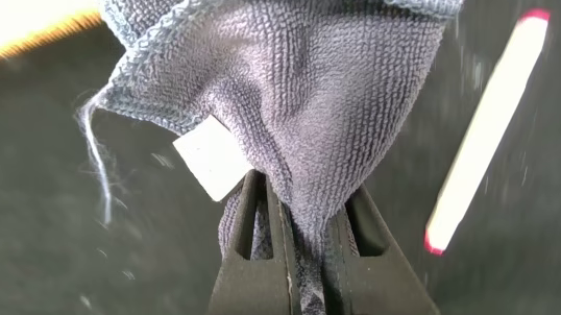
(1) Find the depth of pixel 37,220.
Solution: It's 23.5 centimetres away.
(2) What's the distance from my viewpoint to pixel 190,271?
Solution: Around 24.6 centimetres.
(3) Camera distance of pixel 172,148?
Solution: The camera is 22.6 centimetres from pixel 172,148.
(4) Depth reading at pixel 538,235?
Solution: About 25.0 centimetres.
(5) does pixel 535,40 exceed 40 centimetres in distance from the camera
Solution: No
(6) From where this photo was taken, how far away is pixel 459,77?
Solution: It's about 22.2 centimetres away.
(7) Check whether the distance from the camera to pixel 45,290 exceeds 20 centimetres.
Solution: Yes
